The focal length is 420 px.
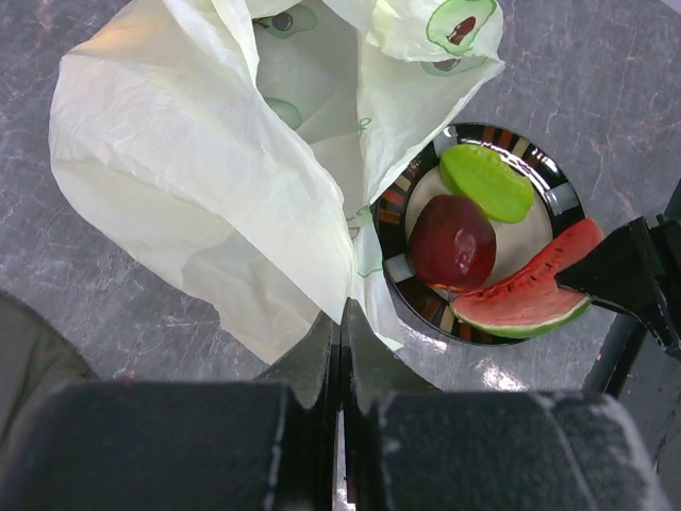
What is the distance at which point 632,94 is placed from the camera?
0.500m

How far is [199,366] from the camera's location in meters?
0.365

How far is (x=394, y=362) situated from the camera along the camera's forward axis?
9.2cm

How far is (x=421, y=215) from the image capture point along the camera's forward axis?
37.5cm

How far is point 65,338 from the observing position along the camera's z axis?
35.2 centimetres

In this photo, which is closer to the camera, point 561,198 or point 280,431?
point 280,431

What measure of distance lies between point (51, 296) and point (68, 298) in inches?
0.55

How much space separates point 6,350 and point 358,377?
36.9cm

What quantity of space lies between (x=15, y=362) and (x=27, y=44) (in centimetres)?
29.6

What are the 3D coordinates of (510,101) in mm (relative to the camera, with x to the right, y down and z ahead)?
(185, -176, 469)

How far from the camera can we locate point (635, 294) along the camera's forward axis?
286 millimetres

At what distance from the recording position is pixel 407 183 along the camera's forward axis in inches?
16.07

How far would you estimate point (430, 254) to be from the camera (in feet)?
1.145

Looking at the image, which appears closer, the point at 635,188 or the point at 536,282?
the point at 536,282

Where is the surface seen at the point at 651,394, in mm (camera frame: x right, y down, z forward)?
(317, 143, 428)

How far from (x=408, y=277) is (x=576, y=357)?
201 mm

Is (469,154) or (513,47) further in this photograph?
(513,47)
